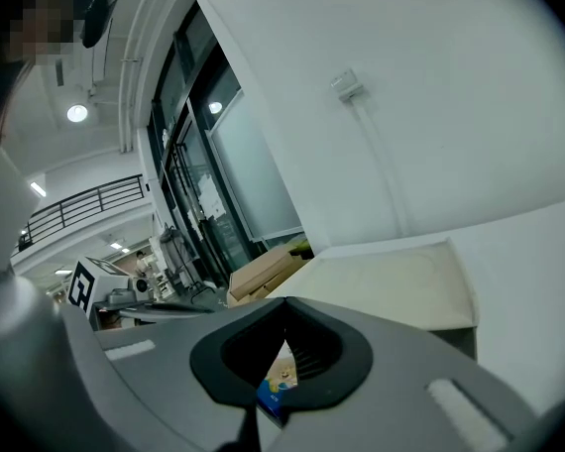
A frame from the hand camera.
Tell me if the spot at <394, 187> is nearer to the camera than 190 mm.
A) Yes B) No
B)
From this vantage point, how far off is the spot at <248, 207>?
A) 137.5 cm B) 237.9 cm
A)
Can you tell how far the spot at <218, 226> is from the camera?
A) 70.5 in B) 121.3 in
A)
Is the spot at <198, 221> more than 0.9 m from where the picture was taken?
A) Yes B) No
A)
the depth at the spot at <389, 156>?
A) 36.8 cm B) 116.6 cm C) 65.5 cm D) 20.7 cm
A)
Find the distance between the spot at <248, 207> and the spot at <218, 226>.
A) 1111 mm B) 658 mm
B)
